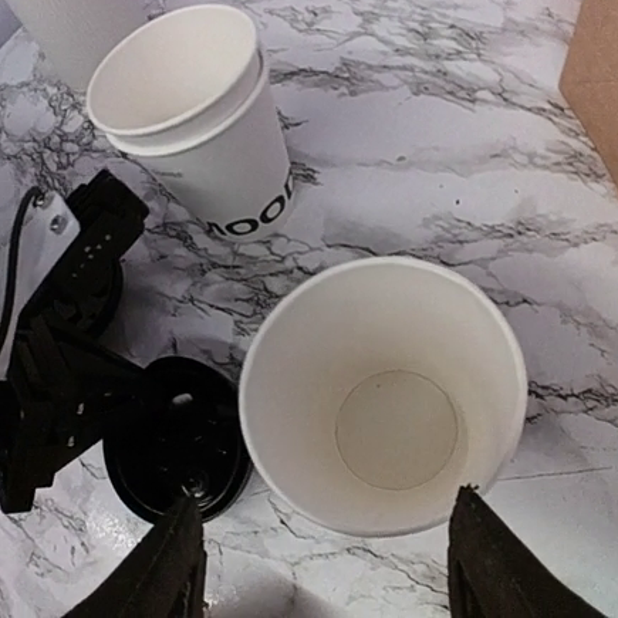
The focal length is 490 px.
1. Looking at the image, does the cup at 384,382 sit to the right of the end effector?
Yes
2. How much approach distance remains between the fingertips and the cup at 384,382?
The cup at 384,382: 0.14 metres.
